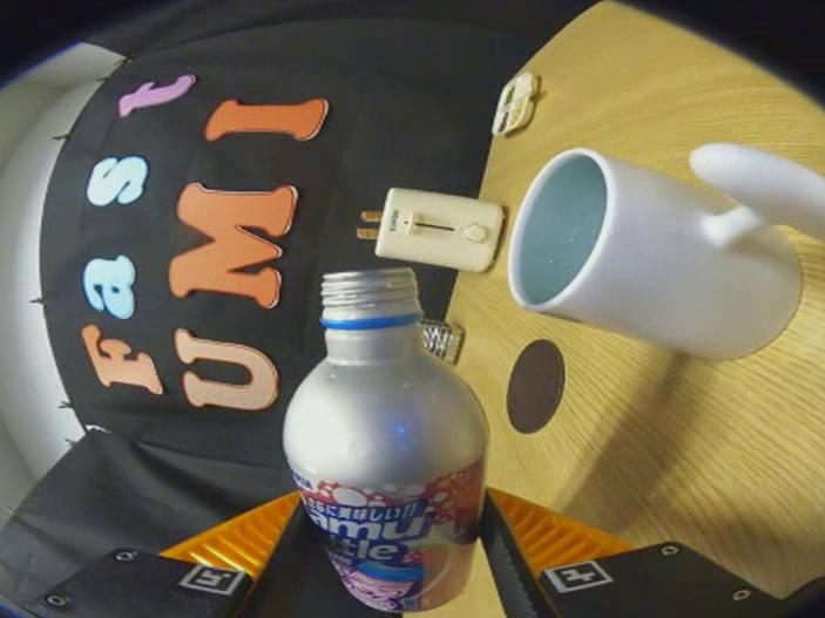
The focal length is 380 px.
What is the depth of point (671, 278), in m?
0.082
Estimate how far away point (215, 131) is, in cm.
67.6
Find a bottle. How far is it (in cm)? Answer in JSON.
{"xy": [385, 429], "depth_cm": 9.5}
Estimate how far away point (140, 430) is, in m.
1.159
